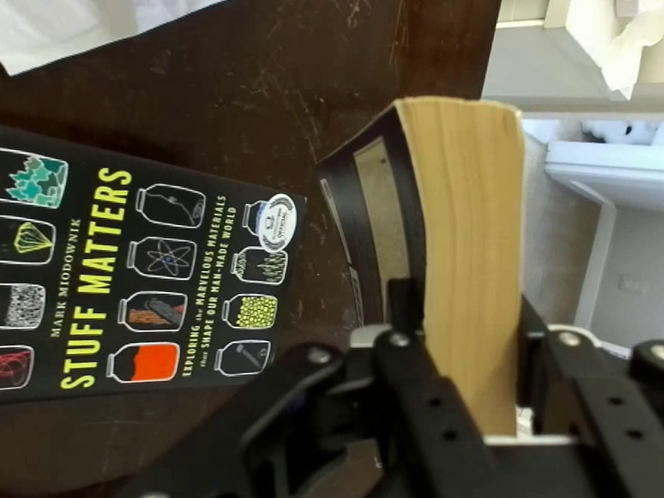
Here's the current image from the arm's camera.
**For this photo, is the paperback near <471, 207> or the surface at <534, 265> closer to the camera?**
The paperback near <471, 207>

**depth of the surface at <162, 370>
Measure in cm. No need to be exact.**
36 centimetres

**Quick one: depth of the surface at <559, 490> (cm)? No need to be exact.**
8 centimetres

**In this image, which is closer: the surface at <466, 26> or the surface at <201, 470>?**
The surface at <201, 470>

